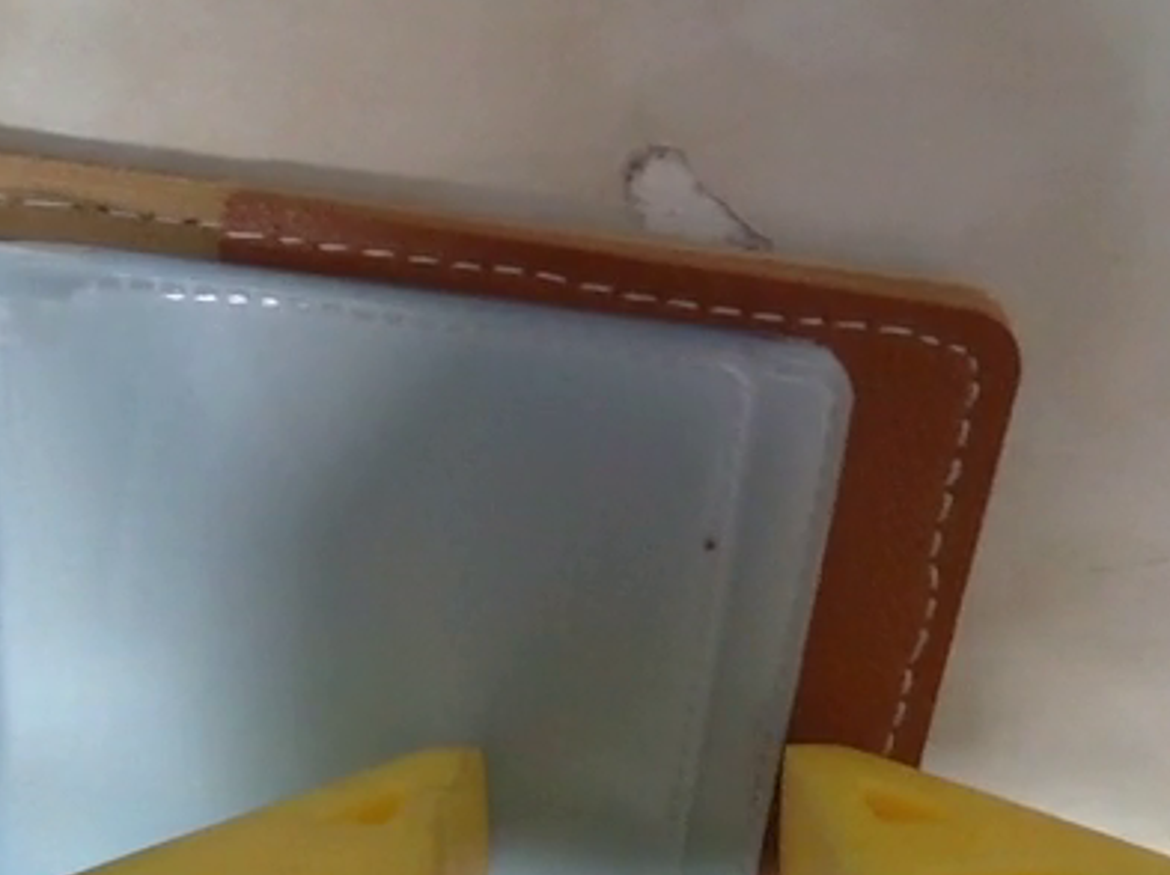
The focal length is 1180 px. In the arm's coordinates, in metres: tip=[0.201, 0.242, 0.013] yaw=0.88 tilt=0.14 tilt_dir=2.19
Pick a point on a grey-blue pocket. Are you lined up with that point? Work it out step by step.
Grey-blue pocket: at (278, 587)
Going straight down, the gripper lands at: (639, 798)
Error right in the image ≈ -0.027 m
Error up in the image ≈ 0.019 m
Image right, in the arm's axes = (cos(yaw), sin(yaw)) = (cos(0.88), sin(0.88)) = (0.637, 0.771)
Image up, in the arm's axes = (-sin(yaw), cos(yaw)) = (-0.771, 0.637)
Move = error right × image right + error up × image up = -0.027 × (0.637, 0.771) + 0.019 × (-0.771, 0.637) = (-0.032, -0.009) m
Target = tip + move = (0.201, 0.242) + (-0.032, -0.009) = (0.169, 0.233) m
Length of the move = √((-0.032)² + (-0.009)²) = 0.033 m
Lined up (within 0.02 m)? 0.033 ≥ 0.02, so no
